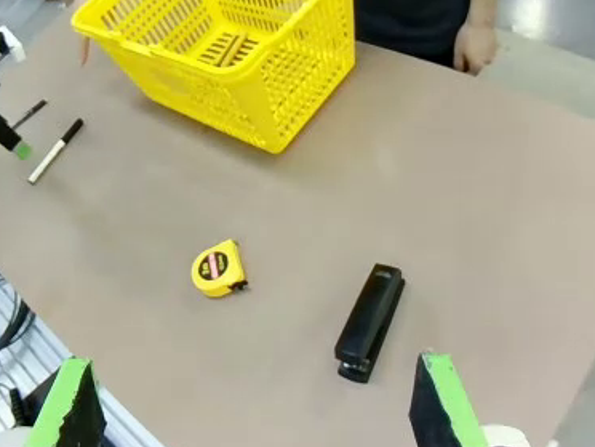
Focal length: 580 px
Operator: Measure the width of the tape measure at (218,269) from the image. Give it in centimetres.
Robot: Roughly 6.3 centimetres.
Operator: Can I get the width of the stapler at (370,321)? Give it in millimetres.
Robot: Roughly 42 millimetres.
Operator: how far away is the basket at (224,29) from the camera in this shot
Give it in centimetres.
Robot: Roughly 95.2 centimetres.
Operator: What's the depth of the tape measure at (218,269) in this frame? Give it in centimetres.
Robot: Roughly 66.1 centimetres.
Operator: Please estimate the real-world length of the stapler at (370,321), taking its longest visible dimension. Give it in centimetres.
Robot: Roughly 12.1 centimetres.
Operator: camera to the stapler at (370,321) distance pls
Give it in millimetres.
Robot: Roughly 549 millimetres.
